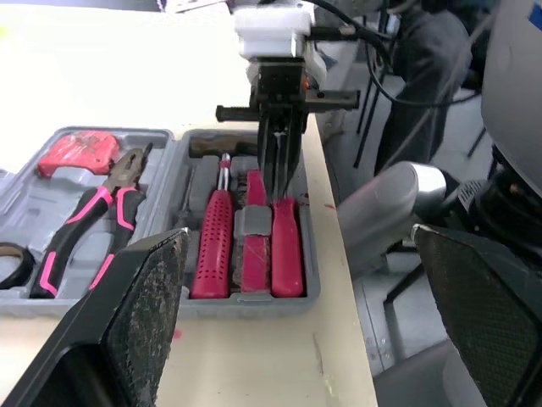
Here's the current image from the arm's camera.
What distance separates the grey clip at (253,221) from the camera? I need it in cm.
Somewhere near 24.7 cm.

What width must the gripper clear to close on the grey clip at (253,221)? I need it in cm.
I'd estimate 2.7 cm.

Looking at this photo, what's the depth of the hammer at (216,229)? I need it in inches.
Roughly 9.5 in from the viewpoint.

